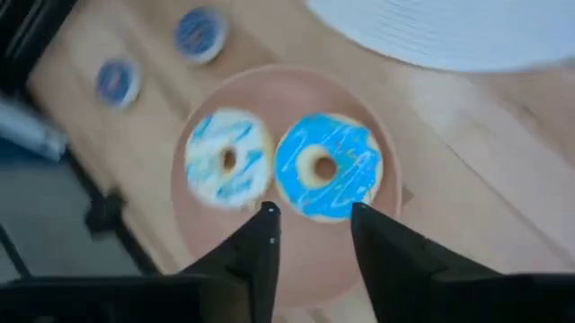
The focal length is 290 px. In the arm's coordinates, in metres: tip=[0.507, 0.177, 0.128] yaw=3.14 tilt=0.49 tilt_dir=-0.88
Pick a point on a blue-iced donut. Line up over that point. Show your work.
Blue-iced donut: pixel (328, 178)
Going straight down, the gripper lands at: (347, 191)
Gap right in the picture: about -0.014 m
Gap up in the picture: about 0.009 m
Picture right, in the arm's axes = (cos(yaw), sin(yaw)) = (cos(3.14), sin(3.14)) = (-1.000, 0.002)
Picture up, in the arm's axes = (-sin(yaw), cos(yaw)) = (-0.002, -1.000)
Move = gap right * picture right + gap up * picture up = -0.014 * (-1.000, 0.002) + 0.009 * (-0.002, -1.000) = (0.014, -0.009) m
Target = tip + move = (0.507, 0.177) + (0.014, -0.009) = (0.521, 0.168) m
Distance to move = sqrt(0.014^2 + (-0.009)^2) = 0.017 m
Lined up before the move (within 0.02 m)? 0.017 < 0.02, so yes
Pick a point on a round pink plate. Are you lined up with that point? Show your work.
Round pink plate: pixel (316, 260)
Going straight down, the gripper lands at: (347, 191)
Gap right in the picture: about -0.028 m
Gap up in the picture: about -0.058 m
Picture right, in the arm's axes = (cos(yaw), sin(yaw)) = (cos(3.14), sin(3.14)) = (-1.000, 0.002)
Picture up, in the arm's axes = (-sin(yaw), cos(yaw)) = (-0.002, -1.000)
Move = gap right * picture right + gap up * picture up = -0.028 * (-1.000, 0.002) + (-0.058) * (-0.002, -1.000) = (0.028, 0.058) m
Target = tip + move = (0.507, 0.177) + (0.028, 0.058) = (0.535, 0.235) m
Distance to move = sqrt(0.028^2 + 0.058^2) = 0.064 m
Lined up (within 0.02 m)? 0.064 >= 0.02, so no
